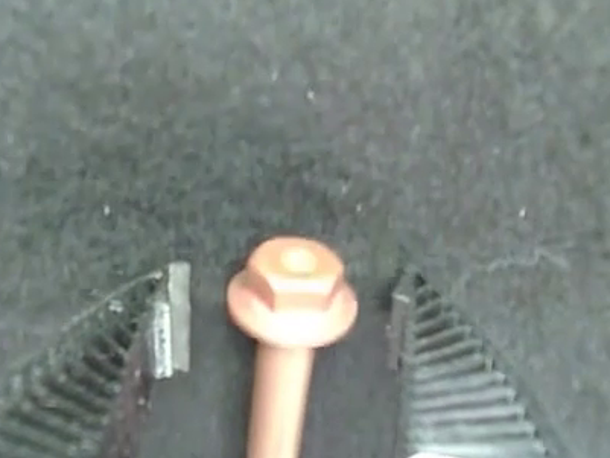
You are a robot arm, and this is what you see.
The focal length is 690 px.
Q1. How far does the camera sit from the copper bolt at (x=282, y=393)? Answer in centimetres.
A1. 12.5 cm.

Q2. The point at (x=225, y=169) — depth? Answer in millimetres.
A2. 126 mm.

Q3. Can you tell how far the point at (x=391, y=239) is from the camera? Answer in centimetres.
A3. 13.6 cm.

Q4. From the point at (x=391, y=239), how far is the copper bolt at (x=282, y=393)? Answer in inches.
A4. 1.4 in.

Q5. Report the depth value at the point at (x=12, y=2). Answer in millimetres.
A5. 110 mm.

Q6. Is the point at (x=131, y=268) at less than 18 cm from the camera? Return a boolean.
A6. True

